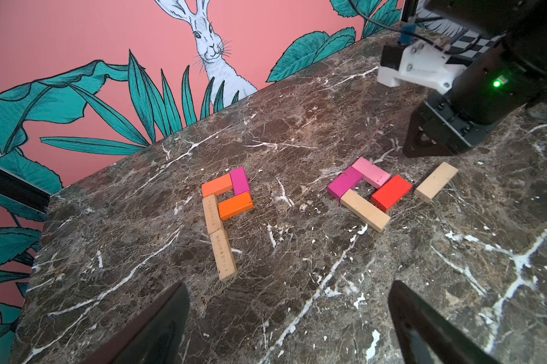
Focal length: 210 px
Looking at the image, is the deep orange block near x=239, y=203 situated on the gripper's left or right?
Left.
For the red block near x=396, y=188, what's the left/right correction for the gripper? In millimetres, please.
Right: 179 millimetres.
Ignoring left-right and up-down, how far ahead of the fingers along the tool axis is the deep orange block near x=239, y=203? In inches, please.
~9.8 inches.
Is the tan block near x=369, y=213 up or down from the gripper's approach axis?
Down.
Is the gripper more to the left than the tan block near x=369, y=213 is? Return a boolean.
True
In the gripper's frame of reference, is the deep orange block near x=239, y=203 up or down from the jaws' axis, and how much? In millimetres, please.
Down: 121 millimetres.
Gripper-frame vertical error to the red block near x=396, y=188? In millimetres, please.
Down: 80 millimetres.
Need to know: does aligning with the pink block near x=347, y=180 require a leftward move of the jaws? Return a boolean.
False
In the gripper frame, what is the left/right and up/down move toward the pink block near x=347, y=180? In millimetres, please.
Right: 107 millimetres, down: 81 millimetres.
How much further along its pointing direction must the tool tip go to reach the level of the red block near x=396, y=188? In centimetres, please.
~22.8 centimetres.
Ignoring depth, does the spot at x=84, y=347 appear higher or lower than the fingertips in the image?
Lower.
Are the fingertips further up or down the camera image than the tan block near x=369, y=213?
Down.
